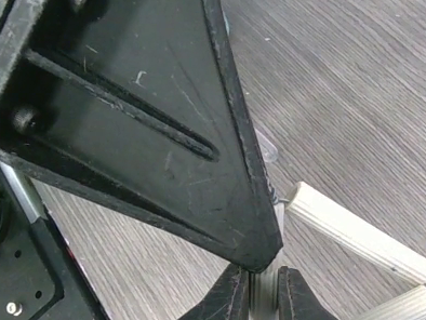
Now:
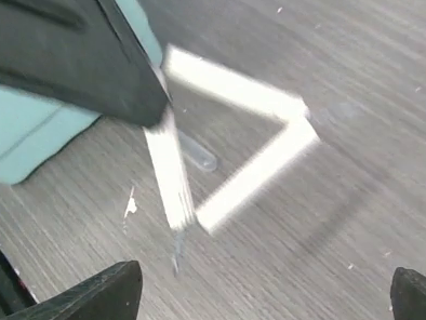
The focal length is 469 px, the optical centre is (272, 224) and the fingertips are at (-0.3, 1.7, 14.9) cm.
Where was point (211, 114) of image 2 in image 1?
[274, 99]
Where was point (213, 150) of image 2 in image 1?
[274, 140]
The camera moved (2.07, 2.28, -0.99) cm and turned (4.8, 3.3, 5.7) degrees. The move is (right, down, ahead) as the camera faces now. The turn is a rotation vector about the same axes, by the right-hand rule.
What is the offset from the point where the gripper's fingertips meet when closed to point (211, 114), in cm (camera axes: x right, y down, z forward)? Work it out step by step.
Match in image 1: (274, 99)
Lens distortion: small
Corrected for the turn = (274, 99) rotated by (-4.8, -3.3, -5.7) degrees = (237, 142)
Parallax in y = 142 - 114 = 28 px
Pixels from centre = 142 - 224 = -82 px
Depth = (focal length × move down - pixels from centre × move ahead) / parallax = (469 × 2.28 - (-82) × (-0.99)) / 28 = (1069.32 - 81.18) / 28 = 988.14 / 28 = 35.3 cm
Right of the camera = (x - centre x) × depth / focal length = (211 - 272) × 35.3 / 469 = -4.6 cm
Down from the camera = (y - centre y) × depth / focal length = (114 - 224) × 35.3 / 469 = -8.3 cm
Offset = (right, down, depth) - fingertips = (-4.6, -8.3, 35.3) - (-0.3, 1.7, 14.9) = (-4.3, -10.0, 20.4) cm
If I closed now, would that point be between the fingertips? no
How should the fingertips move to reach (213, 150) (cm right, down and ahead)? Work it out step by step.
Match in image 1: (274, 140)
Lens distortion: small
Corrected for the turn = (274, 140) rotated by (-4.8, -3.3, -5.7) degrees = (241, 181)
Parallax in y = 181 - 150 = 31 px
Pixels from centre = 181 - 224 = -43 px
Depth = (focal length × move down - pixels from centre × move ahead) / parallax = (469 × 2.28 - (-43) × (-0.99)) / 31 = (1069.32 - 42.57) / 31 = 1026.75 / 31 = 33.1 cm
Right of the camera = (x - centre x) × depth / focal length = (213 - 272) × 33.1 / 469 = -4.2 cm
Down from the camera = (y - centre y) × depth / focal length = (150 - 224) × 33.1 / 469 = -5.2 cm
Offset = (right, down, depth) - fingertips = (-4.2, -5.2, 33.1) - (-0.3, 1.7, 14.9) = (-3.9, -6.9, 18.2) cm
If I closed now, would that point be between the fingertips? no
